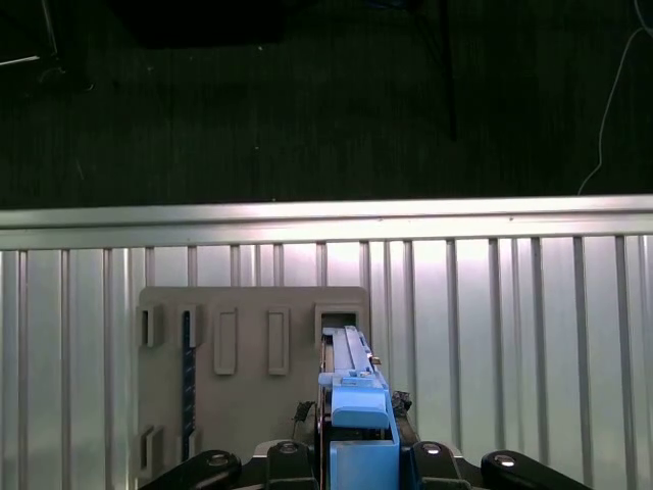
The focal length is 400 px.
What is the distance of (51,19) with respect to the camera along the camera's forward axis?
110.4 centimetres

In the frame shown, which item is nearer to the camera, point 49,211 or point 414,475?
point 414,475

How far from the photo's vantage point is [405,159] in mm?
1206

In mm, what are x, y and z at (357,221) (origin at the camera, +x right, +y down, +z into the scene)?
(28, -26, 373)

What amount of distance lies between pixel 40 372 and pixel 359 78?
111.1cm

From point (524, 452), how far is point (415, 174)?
3.080 feet

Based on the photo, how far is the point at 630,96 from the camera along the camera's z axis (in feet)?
4.054

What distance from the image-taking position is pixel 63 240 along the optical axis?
370mm

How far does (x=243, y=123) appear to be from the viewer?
1.203 metres

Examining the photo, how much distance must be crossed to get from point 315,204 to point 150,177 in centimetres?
98.7

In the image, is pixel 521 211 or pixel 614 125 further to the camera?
pixel 614 125

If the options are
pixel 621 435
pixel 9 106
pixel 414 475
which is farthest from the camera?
pixel 9 106

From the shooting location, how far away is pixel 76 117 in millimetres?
1199

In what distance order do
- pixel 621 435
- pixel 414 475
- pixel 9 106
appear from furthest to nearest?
1. pixel 9 106
2. pixel 621 435
3. pixel 414 475

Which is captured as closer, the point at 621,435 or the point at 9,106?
the point at 621,435

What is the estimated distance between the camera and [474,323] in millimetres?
371

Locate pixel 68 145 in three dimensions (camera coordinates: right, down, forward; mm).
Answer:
(-773, -312, 1197)

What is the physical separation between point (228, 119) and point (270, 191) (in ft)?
0.824

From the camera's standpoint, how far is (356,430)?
13.0cm

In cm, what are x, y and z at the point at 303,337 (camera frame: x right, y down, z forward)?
(-2.1, 7.8, 35.9)

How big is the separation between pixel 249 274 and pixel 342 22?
1.106m

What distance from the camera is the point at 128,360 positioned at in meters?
0.367

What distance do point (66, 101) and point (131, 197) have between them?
0.353m
